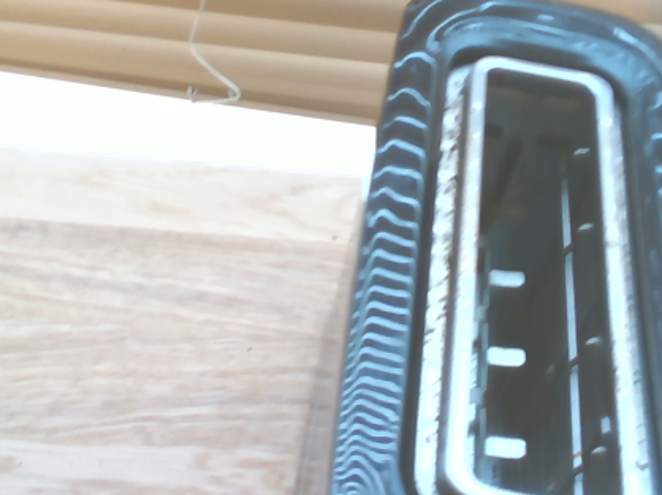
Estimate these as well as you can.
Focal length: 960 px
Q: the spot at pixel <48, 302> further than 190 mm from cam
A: Yes
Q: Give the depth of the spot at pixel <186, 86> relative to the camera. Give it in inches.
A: 18.1 in
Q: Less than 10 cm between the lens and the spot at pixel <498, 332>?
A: No
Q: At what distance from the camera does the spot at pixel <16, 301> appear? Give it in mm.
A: 355 mm
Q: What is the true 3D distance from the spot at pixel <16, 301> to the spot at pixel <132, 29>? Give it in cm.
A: 14.8 cm
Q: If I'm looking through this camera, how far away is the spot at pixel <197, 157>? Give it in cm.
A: 42.6 cm
